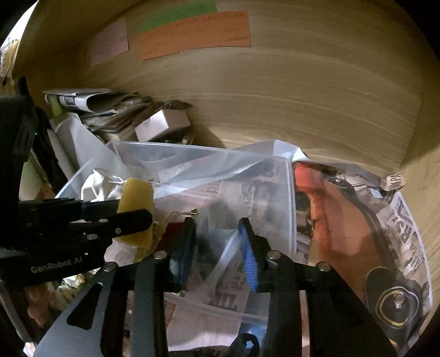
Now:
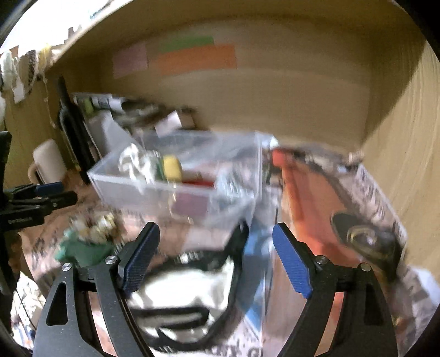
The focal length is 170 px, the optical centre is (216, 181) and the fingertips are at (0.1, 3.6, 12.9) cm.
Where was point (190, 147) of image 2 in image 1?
[181, 161]
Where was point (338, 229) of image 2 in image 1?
[370, 300]
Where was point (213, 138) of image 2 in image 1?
[214, 151]
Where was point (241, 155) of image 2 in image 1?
[253, 172]
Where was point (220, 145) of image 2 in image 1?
[224, 159]
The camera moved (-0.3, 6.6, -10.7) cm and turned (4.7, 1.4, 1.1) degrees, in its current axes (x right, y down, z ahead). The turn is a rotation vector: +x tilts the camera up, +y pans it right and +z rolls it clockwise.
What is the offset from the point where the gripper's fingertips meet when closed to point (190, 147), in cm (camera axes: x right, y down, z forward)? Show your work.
Match in image 1: (181, 161)
Lens distortion: small
Without the rotation = (181, 161) rotated by (-4.7, -1.4, -1.1) degrees = (177, 176)
Disparity in y = 176 - 147 = 29 px
Pixels from centre = 176 - 181 = -5 px
Depth = (focal length * move down - pixels from centre * move ahead) / disparity = (170 * 6.6 - (-5) * (-10.7)) / 29 = (1122 - 53.5) / 29 = 1068.5 / 29 = 36.8 cm
Right of the camera ~ -5.8 cm
Down from the camera ~ -7.8 cm
Offset = (right, down, depth) - fingertips = (-5.8, -7.8, 36.8) - (0.1, 3.6, 12.9) = (-5.9, -11.4, 23.9) cm
Between the fingers? no
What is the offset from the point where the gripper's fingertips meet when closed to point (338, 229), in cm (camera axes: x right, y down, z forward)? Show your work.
Match in image 1: (370, 300)
Lens distortion: too large to triangulate
Depth by eye ~ 19.8 cm
Right of the camera ~ 18.4 cm
Down from the camera ~ 7.2 cm
Offset = (right, down, depth) - fingertips = (18.4, 7.2, 19.8) - (0.1, 3.6, 12.9) = (18.3, 3.6, 6.9) cm
Between the fingers? no
